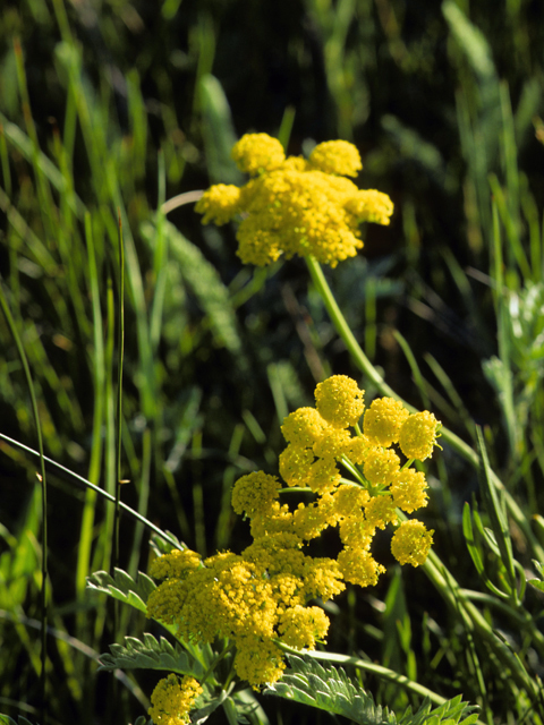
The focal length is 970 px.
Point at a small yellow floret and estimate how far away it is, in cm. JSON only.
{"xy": [340, 401], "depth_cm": 24.8}
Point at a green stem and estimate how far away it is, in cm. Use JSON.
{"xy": [119, 386], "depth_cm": 26.3}
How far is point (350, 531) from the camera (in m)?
0.242
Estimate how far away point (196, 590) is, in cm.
23.7
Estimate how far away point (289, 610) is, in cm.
23.5
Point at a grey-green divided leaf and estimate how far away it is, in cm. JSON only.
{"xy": [329, 692], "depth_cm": 24.1}
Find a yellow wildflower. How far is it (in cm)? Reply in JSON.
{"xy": [296, 202], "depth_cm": 29.0}
